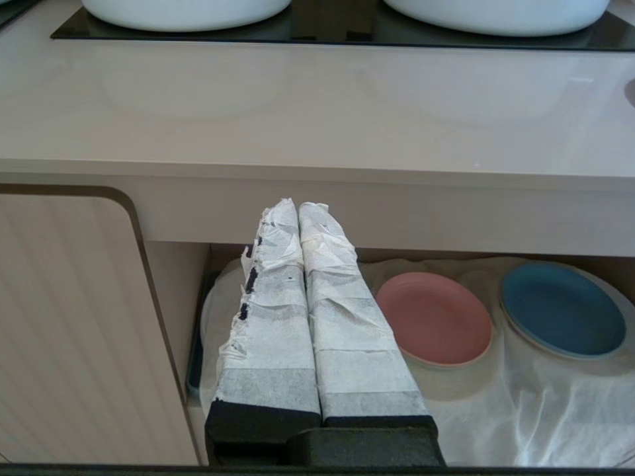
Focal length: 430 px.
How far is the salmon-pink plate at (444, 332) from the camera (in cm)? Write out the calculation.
True size ~ 18.2 cm
Edges: (415, 272), (460, 365)
Size in the image = sqrt((460 - 415)**2 + (365 - 272)**2) = 103 px
Depth = focal length * true size / size in the image = 430 * 18.2 / 103 = 76.0 cm
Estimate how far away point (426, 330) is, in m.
0.73
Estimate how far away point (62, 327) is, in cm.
52.8
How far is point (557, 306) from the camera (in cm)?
75.1
